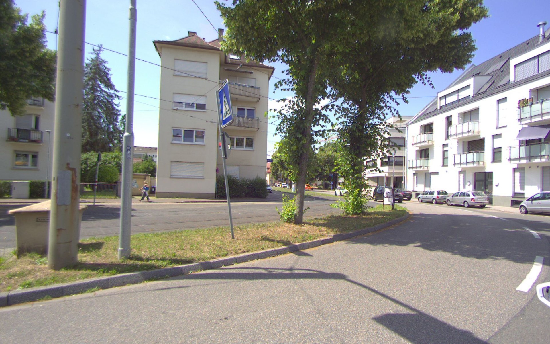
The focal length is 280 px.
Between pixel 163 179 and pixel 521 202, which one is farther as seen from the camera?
pixel 163 179

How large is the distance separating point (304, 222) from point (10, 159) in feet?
84.3

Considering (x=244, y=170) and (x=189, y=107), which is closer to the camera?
(x=189, y=107)

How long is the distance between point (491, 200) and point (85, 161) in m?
45.2

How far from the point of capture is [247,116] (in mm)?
28353

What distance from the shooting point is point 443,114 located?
3312 centimetres

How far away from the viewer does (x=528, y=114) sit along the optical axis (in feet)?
73.5

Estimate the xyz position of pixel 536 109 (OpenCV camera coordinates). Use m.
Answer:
(19.71, -4.70, 21.45)

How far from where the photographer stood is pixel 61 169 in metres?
4.02

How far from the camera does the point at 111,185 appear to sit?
3155cm

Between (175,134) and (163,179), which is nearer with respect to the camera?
(163,179)

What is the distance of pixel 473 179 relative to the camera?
1137 inches

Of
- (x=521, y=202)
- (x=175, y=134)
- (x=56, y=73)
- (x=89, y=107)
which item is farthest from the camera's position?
(x=89, y=107)

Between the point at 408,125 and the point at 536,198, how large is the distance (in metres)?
23.3

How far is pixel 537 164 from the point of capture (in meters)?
22.4

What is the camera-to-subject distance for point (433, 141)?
34872 millimetres

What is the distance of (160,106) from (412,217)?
2242 centimetres

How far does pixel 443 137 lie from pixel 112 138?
45.2 m

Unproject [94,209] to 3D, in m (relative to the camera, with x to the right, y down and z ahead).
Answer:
(-8.61, 1.62, 13.32)

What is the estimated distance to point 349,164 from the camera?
41.2 feet

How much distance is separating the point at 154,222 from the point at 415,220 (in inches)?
398

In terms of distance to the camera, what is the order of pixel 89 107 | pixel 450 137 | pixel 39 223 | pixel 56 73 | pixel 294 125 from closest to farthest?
pixel 56 73, pixel 39 223, pixel 294 125, pixel 450 137, pixel 89 107

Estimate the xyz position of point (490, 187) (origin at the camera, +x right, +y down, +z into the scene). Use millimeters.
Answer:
(20046, 1252, 26440)
